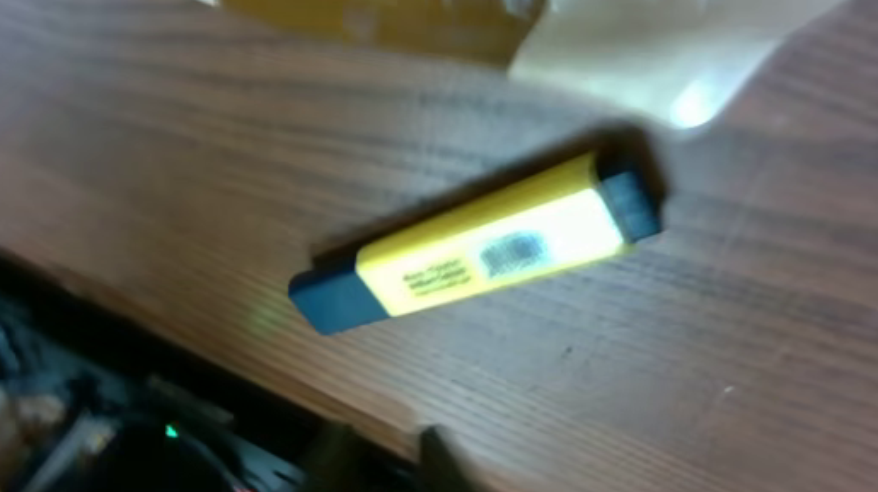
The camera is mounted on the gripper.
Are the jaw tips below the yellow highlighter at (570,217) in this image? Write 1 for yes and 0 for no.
1

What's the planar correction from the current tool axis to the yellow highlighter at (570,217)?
right 0.043 m, then up 0.023 m

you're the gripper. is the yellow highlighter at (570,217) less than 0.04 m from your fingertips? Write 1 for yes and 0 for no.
0

